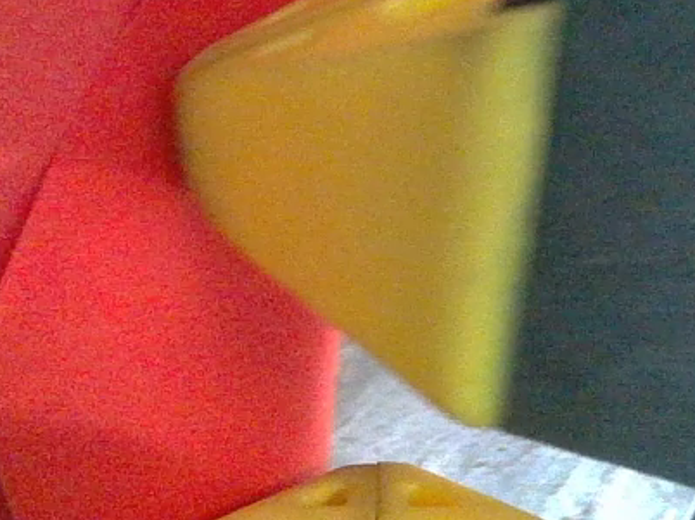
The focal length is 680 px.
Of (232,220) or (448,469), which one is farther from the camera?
(448,469)

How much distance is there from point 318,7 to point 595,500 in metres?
0.164

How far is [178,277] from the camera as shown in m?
0.078

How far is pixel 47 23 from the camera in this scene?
2.46 inches

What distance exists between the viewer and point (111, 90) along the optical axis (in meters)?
0.068

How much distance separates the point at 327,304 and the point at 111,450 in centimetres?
3.3

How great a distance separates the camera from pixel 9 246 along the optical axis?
2.54 inches

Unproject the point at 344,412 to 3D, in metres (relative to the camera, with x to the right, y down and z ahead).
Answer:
(0.000, 0.023, 0.104)

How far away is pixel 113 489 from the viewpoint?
0.077m

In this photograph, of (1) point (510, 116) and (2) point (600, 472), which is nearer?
(1) point (510, 116)

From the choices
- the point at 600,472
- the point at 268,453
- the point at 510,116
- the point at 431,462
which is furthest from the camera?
the point at 600,472

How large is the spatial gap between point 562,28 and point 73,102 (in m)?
0.047

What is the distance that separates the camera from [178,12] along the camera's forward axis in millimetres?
71

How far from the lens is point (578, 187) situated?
46 millimetres

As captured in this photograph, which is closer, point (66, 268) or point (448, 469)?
point (66, 268)

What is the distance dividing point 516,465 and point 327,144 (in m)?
0.114

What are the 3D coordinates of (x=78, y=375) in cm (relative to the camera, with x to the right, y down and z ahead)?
(-2.8, 1.2, 7.2)

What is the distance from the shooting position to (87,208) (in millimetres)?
69

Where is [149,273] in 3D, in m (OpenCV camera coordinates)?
(-0.022, 0.002, 0.075)

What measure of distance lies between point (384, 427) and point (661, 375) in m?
0.064

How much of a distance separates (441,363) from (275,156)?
0.023m

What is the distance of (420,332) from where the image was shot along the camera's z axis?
0.182 ft

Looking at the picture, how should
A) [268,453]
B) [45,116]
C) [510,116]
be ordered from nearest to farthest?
[510,116] → [45,116] → [268,453]
